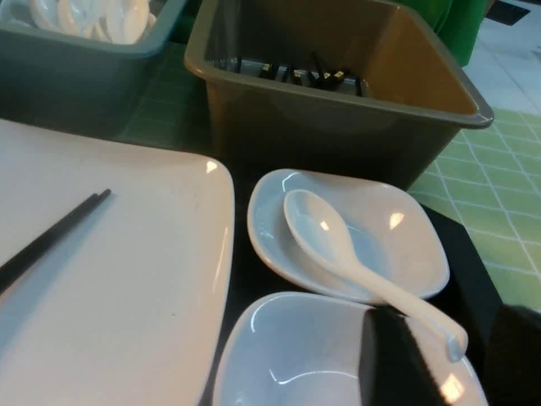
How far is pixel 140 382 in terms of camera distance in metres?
0.24

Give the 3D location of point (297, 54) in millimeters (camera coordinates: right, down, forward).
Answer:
(29, -162, 564)

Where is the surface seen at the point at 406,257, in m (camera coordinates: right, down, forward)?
(0.084, 0.034, 0.318)

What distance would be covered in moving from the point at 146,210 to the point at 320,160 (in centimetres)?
13.4

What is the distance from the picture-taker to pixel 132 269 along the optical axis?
0.30 m

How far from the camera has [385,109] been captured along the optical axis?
33.3 centimetres

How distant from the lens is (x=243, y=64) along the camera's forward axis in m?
0.57

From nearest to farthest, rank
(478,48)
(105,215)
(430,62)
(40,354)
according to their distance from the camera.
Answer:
1. (40,354)
2. (105,215)
3. (430,62)
4. (478,48)

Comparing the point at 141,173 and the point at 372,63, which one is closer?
the point at 141,173

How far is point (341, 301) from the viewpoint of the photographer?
0.906ft

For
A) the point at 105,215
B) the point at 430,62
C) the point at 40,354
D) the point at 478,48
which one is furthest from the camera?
the point at 478,48

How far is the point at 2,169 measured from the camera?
1.144 feet

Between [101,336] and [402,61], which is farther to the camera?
[402,61]

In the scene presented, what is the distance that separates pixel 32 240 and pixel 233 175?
0.483 feet

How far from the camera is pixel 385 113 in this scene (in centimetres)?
33.9

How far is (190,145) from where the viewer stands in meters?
0.42

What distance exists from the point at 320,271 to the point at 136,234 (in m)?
0.12

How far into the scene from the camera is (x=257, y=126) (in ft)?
1.20

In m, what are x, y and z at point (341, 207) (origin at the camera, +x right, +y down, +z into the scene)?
(0.050, 0.003, 0.357)

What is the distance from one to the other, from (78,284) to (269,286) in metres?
0.11

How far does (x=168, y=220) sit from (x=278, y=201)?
0.244ft

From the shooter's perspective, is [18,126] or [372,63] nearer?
[18,126]

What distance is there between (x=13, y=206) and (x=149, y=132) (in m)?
0.14
